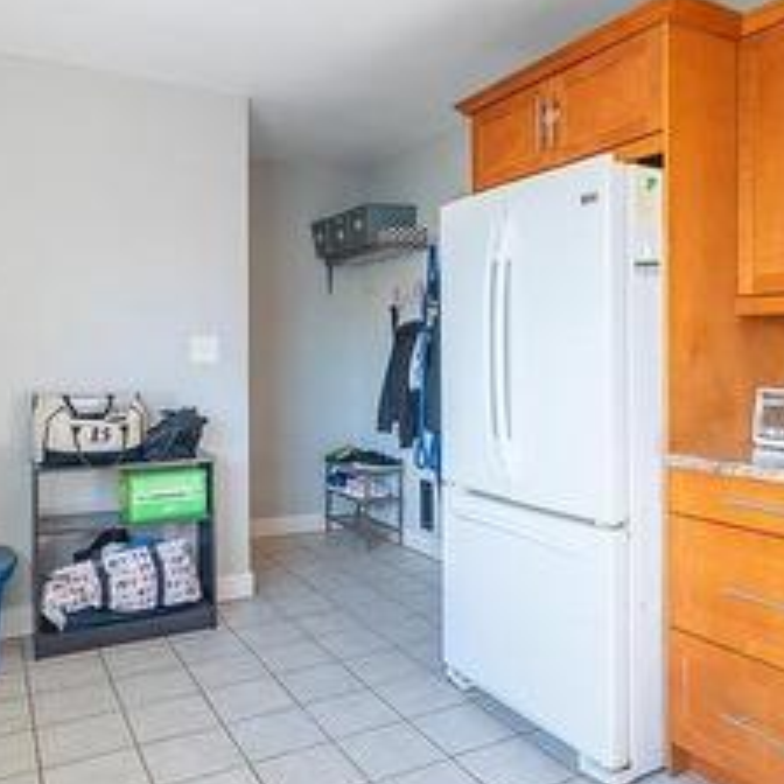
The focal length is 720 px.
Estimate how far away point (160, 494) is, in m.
3.03
